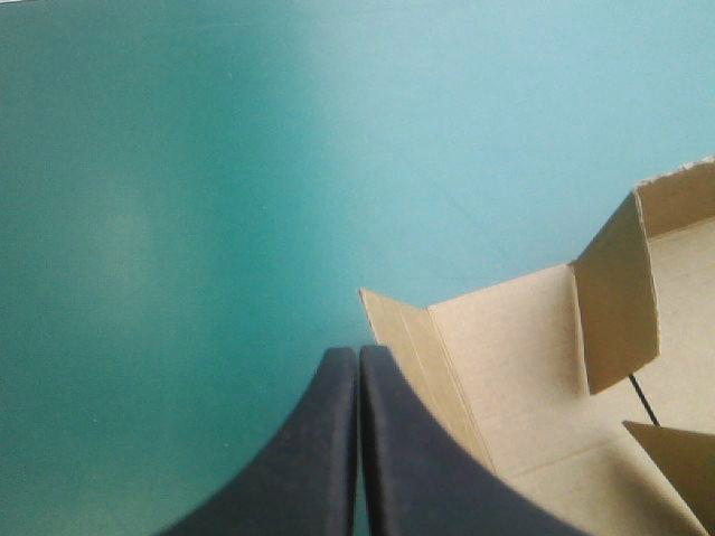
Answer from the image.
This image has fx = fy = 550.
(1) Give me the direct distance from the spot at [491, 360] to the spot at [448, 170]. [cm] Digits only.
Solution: 14.5
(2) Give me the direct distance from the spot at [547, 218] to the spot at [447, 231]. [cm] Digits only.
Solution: 7.2
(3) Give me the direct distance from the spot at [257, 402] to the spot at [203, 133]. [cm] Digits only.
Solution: 21.1
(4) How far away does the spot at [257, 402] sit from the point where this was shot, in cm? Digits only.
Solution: 35.0
